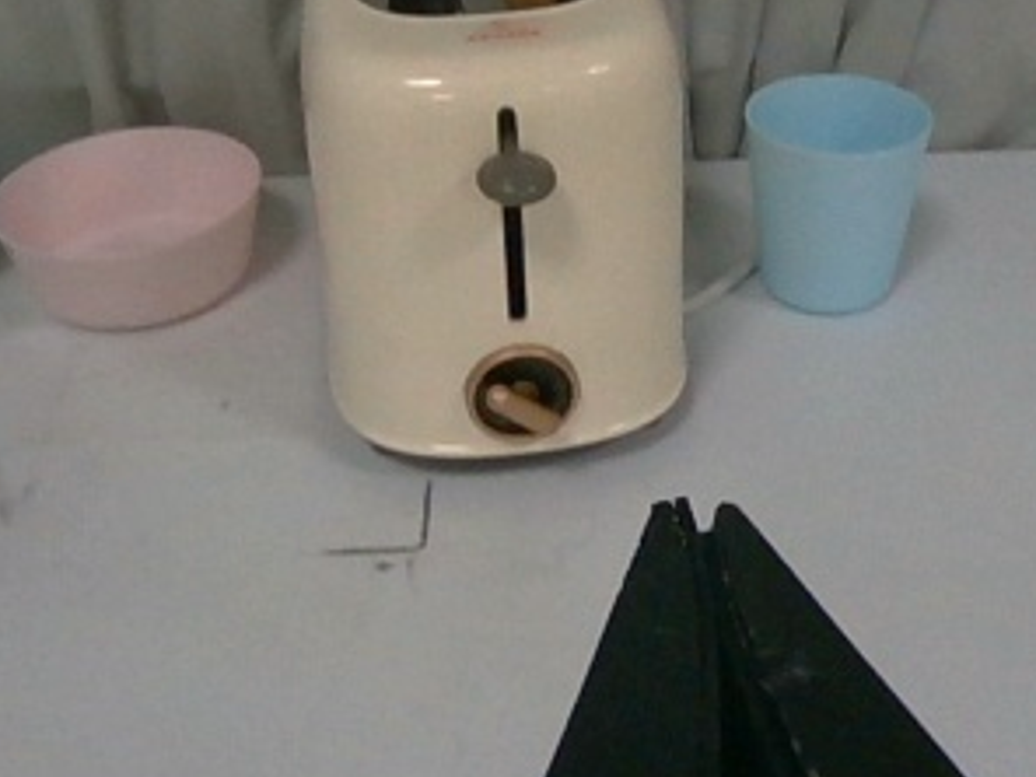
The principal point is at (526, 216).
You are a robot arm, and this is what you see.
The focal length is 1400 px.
(1) With axes x right, y up, z backward, give the vector in cm that goes from the camera to the blue cup.
Solution: (11.4, 0.6, -56.5)
(2) Estimate the offset from the camera to the toaster in cm, expressed along x right, y up, z backward.
Solution: (-1.1, 2.3, -44.5)
